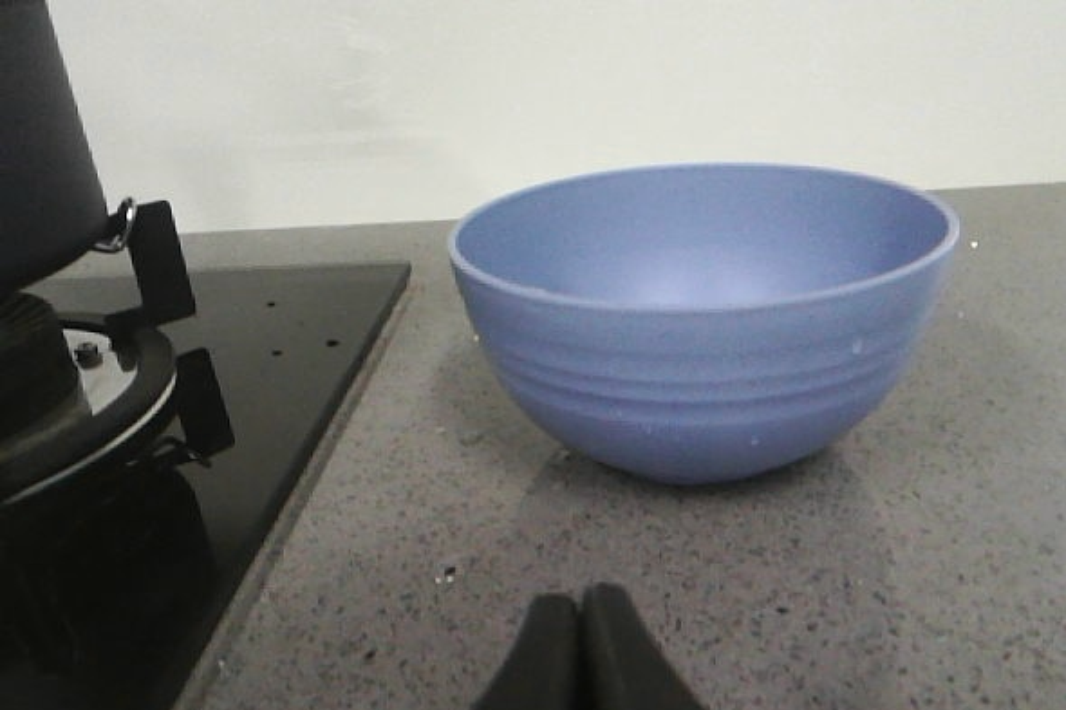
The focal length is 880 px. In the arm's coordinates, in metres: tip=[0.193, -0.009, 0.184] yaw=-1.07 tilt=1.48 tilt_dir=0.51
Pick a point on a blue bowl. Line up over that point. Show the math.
Blue bowl: at (703, 317)
Where the gripper would land: below the picture
Error right in the picture ≈ 0.030 m
Error up in the picture ≈ 0.100 m
Picture right, in the arm's axes = (cos(yaw), sin(yaw)) = (cos(-1.07), sin(-1.07)) = (0.480, -0.877)
Picture up, in the arm's axes = (-sin(yaw), cos(yaw)) = (0.877, 0.480)
Move = error right × picture right + error up × picture up = 0.030 × (0.480, -0.877) + 0.100 × (0.877, 0.480) = (0.102, 0.022) m
New position = tip + move = (0.193, -0.009) + (0.102, 0.022) = (0.295, 0.013) m
Length of the move = √(0.102² + 0.022²) = 0.104 m
Already lined up (within 0.02 m)? 0.104 ≥ 0.02, so no
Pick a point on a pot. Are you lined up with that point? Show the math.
Pot: at (37, 127)
Where the gripper would land: below the picture
Error right in the picture ≈ -0.161 m
Error up in the picture ≈ 0.198 m
Picture right, in the arm's axes = (cos(yaw), sin(yaw)) = (cos(-1.07), sin(-1.07)) = (0.480, -0.877)
Picture up, in the arm's axes = (-sin(yaw), cos(yaw)) = (0.877, 0.480)
Move = error right × picture right + error up × picture up = -0.161 × (0.480, -0.877) + 0.198 × (0.877, 0.480) = (0.096, 0.236) m
New position = tip + move = (0.193, -0.009) + (0.096, 0.236) = (0.289, 0.227) m
Length of the move = √(0.096² + 0.236²) = 0.255 m
Lined up (within 0.02 m)? 0.255 ≥ 0.02, so no
